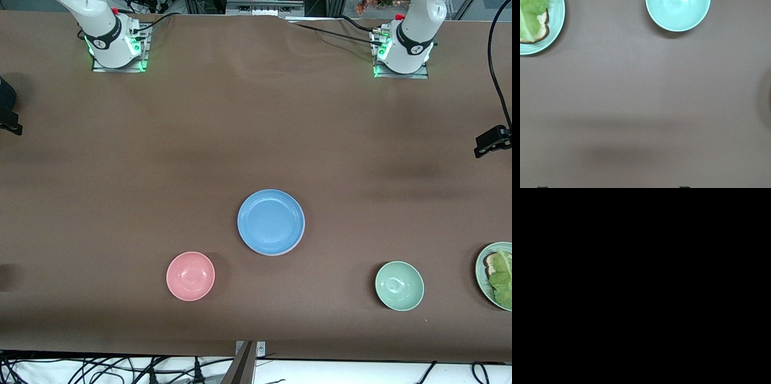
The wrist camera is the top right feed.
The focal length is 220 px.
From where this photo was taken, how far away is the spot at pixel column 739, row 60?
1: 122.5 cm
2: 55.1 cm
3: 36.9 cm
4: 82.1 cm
2: 55.1 cm
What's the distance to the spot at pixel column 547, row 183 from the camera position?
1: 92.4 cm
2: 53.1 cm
2: 53.1 cm
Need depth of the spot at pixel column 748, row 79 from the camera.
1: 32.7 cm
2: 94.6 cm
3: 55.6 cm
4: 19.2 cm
3: 55.6 cm
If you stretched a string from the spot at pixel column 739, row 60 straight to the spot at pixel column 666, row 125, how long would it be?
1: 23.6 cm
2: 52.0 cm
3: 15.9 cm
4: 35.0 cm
1: 23.6 cm
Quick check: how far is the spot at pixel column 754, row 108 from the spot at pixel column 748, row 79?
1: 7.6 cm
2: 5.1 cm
1: 7.6 cm
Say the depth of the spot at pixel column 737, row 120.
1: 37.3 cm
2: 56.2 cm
2: 56.2 cm
